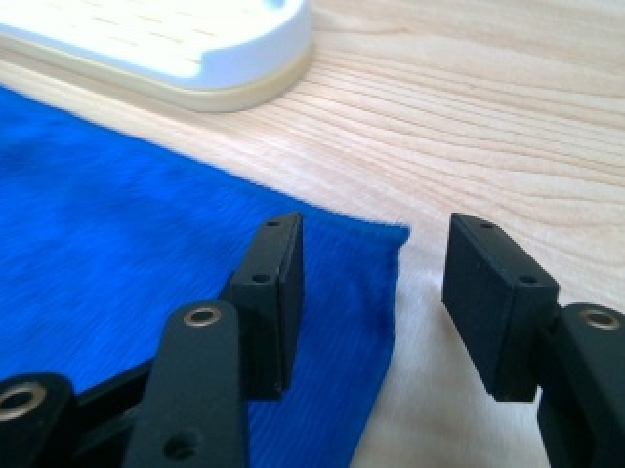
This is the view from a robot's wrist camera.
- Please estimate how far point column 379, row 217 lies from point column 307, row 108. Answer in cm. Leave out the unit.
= 5.6
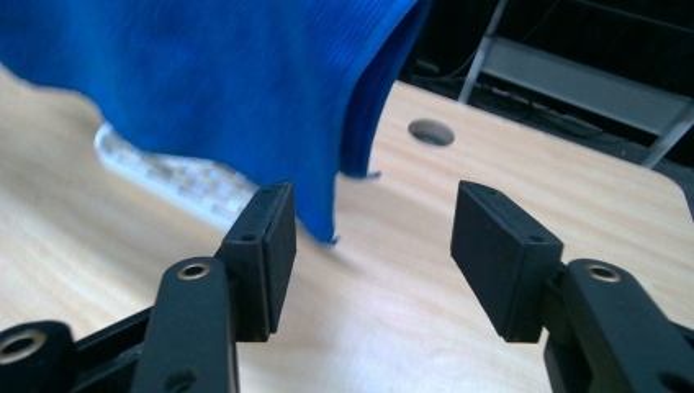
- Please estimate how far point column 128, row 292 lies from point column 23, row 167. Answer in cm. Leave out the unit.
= 15.3
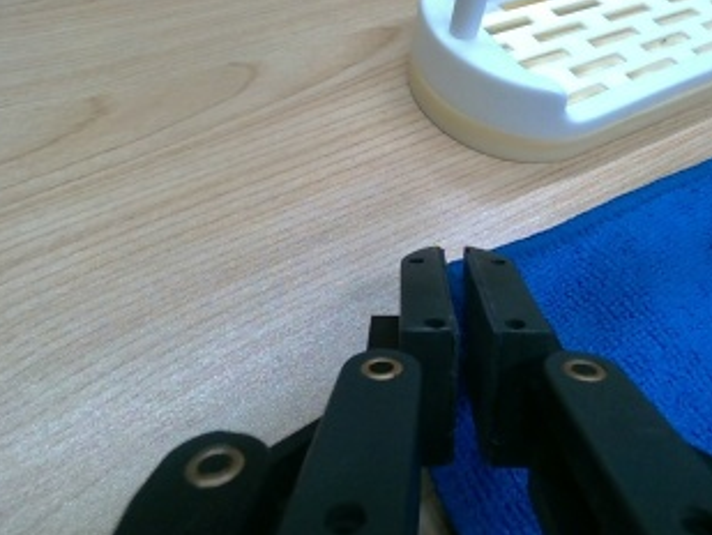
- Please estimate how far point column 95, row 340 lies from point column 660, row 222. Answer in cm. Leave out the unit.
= 14.2
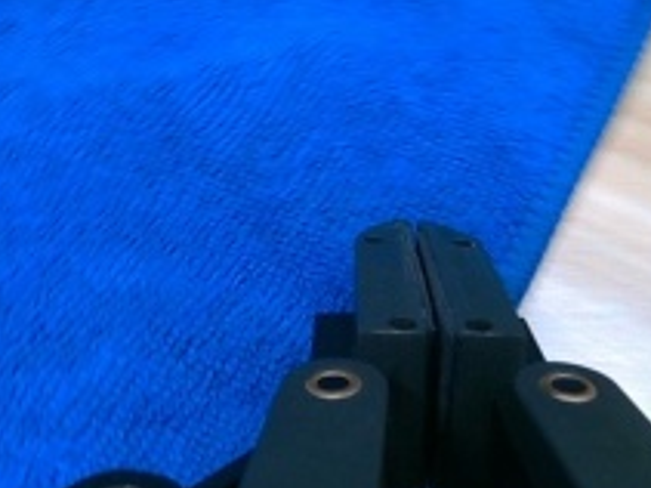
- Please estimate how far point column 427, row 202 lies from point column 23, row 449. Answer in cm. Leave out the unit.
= 7.8
